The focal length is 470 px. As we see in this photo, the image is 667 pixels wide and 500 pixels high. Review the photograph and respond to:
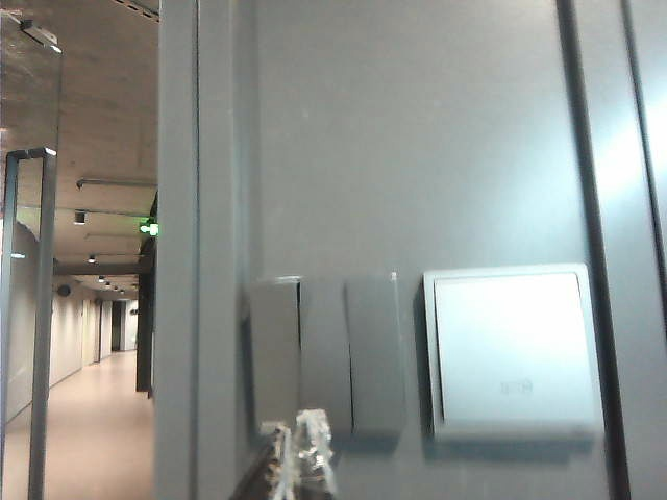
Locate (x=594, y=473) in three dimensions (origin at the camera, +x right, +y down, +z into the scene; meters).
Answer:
(0.137, 0.120, 0.254)

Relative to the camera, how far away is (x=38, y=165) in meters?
1.423

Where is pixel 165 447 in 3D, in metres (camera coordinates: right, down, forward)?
(-0.105, 0.120, 0.287)

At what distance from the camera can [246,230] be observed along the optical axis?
302 millimetres

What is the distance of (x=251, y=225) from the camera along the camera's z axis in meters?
0.303

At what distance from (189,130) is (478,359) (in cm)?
22.7

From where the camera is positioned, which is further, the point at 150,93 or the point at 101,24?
the point at 150,93

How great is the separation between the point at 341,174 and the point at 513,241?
0.365ft

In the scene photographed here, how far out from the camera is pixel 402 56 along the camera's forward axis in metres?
0.306

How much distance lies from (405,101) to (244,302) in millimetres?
163

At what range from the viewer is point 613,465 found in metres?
0.252

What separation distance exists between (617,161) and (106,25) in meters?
2.265

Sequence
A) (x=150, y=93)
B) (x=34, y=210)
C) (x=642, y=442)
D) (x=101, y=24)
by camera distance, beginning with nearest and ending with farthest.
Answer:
(x=642, y=442)
(x=34, y=210)
(x=101, y=24)
(x=150, y=93)

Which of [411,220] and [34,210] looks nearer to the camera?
[411,220]

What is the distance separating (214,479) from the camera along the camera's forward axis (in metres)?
0.281

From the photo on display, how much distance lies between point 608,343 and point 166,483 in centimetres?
26.5

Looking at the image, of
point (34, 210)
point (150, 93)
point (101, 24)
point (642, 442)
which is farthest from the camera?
point (150, 93)

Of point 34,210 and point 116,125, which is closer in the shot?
point 34,210

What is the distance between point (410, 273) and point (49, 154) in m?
1.477

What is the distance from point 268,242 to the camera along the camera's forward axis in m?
0.300

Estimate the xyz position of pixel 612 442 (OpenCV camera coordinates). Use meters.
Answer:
(0.144, 0.102, 0.251)

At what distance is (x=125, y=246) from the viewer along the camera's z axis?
4889mm

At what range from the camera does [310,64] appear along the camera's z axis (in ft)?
1.031
